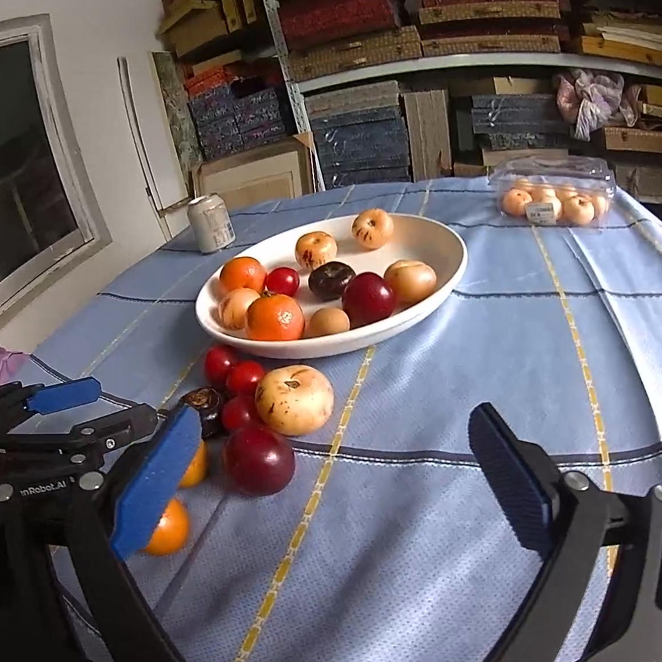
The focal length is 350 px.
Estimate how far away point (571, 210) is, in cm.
36.0
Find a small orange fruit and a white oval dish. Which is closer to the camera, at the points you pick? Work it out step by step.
Small orange fruit: at (273, 318), depth ≈ 25.1 cm
White oval dish: at (419, 238), depth ≈ 36.9 cm
Compare the depths: 25.1 < 36.9
Answer: small orange fruit
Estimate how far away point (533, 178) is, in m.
0.415
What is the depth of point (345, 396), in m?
0.232
